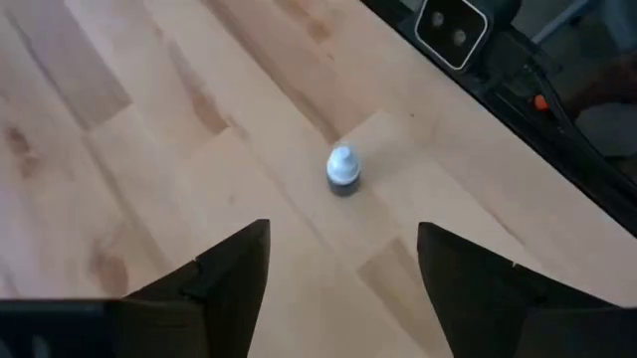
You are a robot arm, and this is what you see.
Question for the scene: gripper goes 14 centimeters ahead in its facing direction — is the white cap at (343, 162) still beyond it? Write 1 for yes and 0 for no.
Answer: 0
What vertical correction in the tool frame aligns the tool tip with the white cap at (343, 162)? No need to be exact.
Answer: 1 centimeter up.
